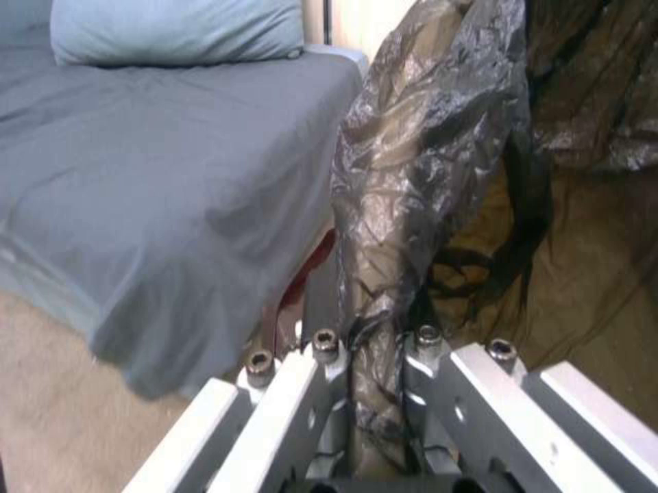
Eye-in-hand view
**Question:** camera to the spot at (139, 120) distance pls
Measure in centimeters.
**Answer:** About 58.9 cm.

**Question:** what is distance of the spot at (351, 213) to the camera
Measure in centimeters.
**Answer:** About 11.5 cm.

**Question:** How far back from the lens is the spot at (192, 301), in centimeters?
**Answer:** About 39.8 cm.

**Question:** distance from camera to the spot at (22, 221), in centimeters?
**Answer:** About 39.5 cm.

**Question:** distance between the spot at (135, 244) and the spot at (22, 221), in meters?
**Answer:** About 0.156 m.

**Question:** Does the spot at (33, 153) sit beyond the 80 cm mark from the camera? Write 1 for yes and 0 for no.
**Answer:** 0

